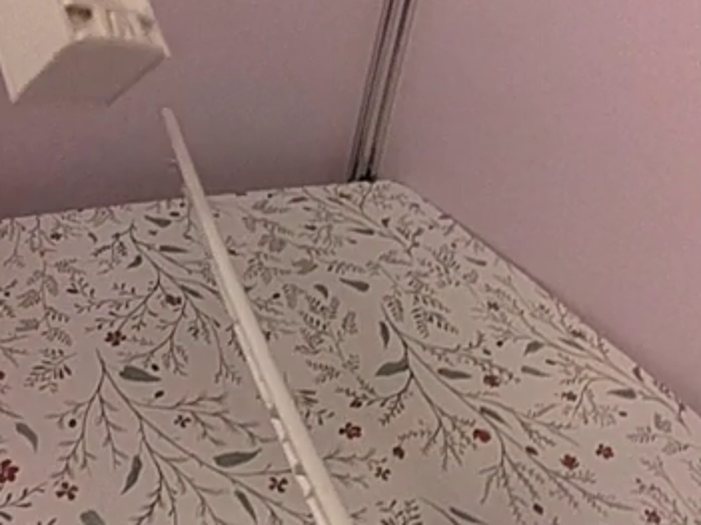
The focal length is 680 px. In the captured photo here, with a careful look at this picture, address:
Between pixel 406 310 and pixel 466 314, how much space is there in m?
0.062

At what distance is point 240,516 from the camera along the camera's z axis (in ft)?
1.339

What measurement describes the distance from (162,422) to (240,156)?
46.7cm

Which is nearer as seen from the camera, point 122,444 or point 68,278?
point 122,444

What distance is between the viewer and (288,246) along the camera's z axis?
0.721m

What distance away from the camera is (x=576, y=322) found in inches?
27.21

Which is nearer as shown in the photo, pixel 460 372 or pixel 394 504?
pixel 394 504

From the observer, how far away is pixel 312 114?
2.937 feet

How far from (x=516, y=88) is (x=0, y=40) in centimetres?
69.1

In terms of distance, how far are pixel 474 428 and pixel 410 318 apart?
15.0 centimetres

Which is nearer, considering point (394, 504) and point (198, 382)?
point (394, 504)

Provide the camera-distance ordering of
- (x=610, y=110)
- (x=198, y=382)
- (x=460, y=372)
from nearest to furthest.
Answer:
(x=198, y=382) → (x=460, y=372) → (x=610, y=110)

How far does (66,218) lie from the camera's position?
68.5 centimetres

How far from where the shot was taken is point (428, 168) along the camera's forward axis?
882 mm

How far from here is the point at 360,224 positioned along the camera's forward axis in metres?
0.794

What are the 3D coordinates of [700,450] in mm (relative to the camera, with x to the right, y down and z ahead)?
(310, 167, 536)

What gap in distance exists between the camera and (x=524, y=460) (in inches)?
19.62

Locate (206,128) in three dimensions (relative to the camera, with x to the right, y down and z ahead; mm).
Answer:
(-177, -164, 816)

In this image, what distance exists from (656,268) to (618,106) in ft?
0.542

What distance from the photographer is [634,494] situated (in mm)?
480

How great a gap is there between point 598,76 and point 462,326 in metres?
0.289

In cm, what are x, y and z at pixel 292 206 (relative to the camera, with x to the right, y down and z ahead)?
(-6.9, -6.6, 80.6)

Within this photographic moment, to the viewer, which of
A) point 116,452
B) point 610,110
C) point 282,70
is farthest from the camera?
point 282,70
